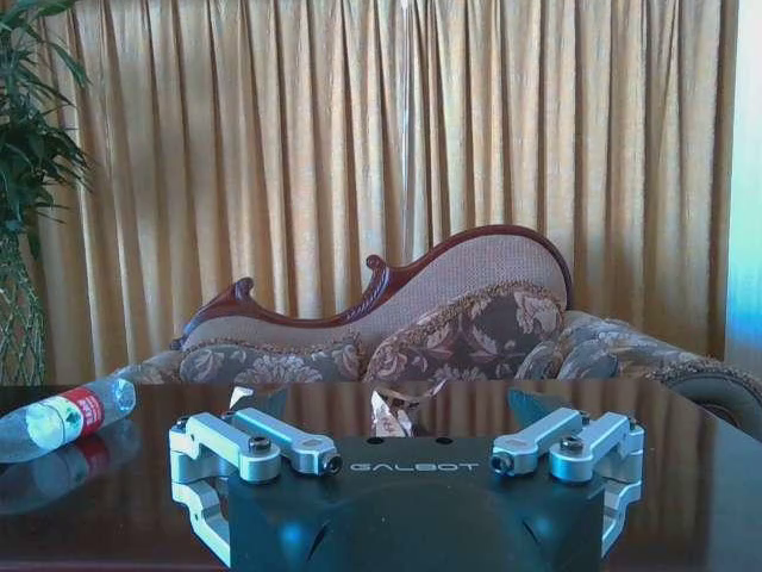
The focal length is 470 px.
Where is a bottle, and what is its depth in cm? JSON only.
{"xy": [49, 423], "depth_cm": 55.0}
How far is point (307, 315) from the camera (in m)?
2.52
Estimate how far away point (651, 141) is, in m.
2.38
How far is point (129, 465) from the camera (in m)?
0.53
